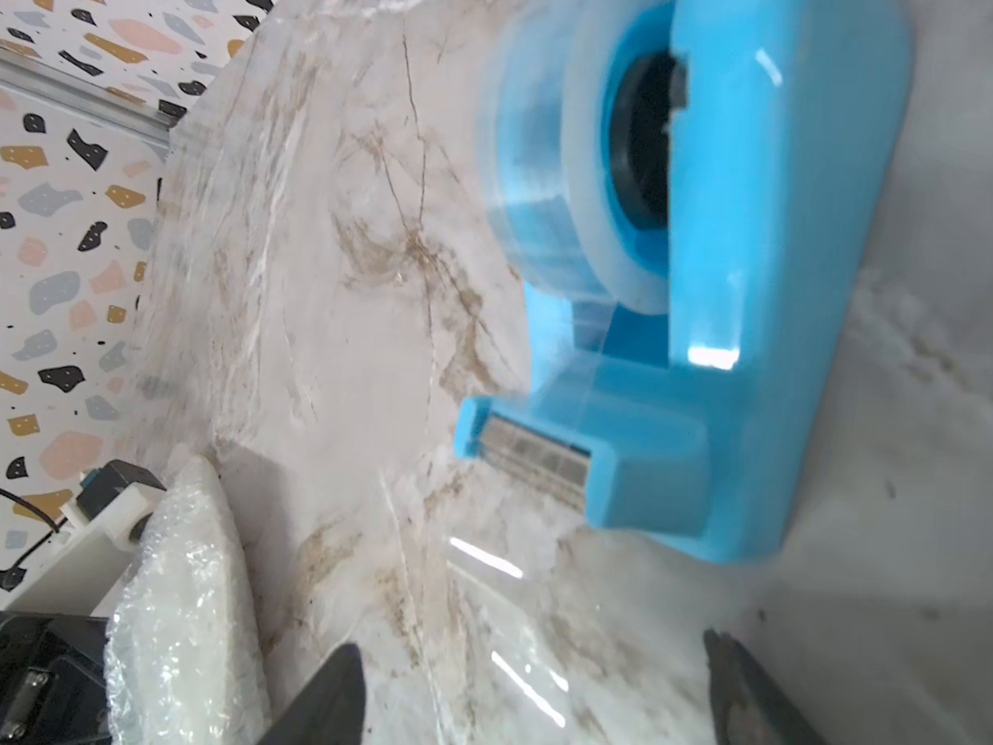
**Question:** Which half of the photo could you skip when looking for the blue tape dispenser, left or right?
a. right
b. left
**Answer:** b

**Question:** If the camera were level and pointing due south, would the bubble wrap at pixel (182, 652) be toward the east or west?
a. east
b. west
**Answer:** a

